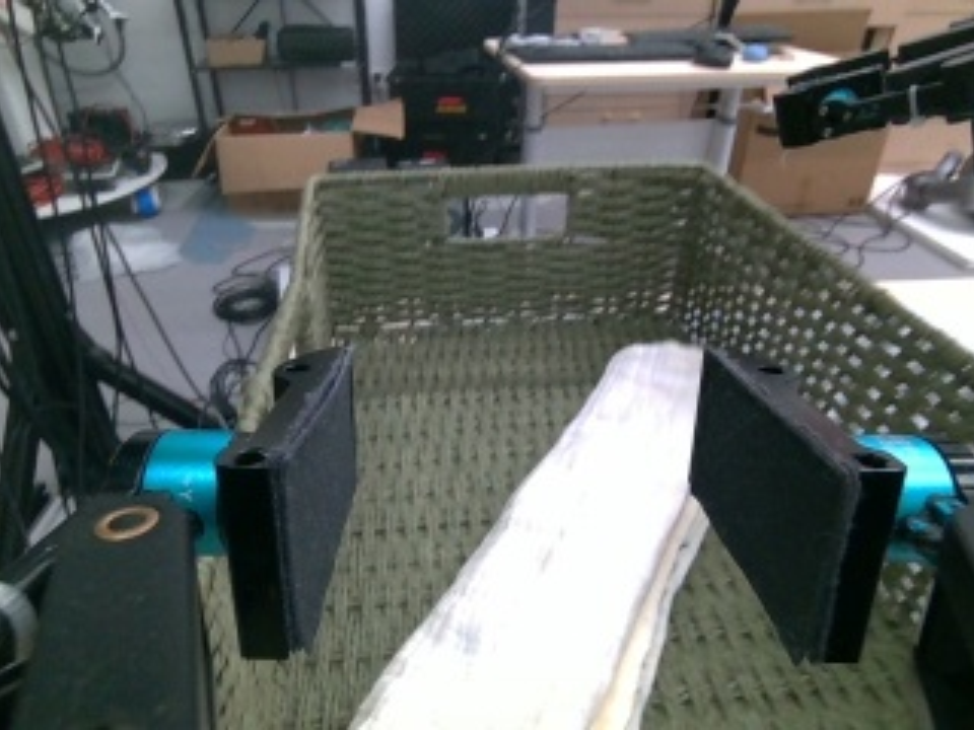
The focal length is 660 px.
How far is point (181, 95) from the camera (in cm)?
276.6
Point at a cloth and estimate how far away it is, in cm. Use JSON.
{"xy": [528, 655], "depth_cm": 23.4}
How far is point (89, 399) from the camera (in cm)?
112.7
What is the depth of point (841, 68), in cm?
26.8
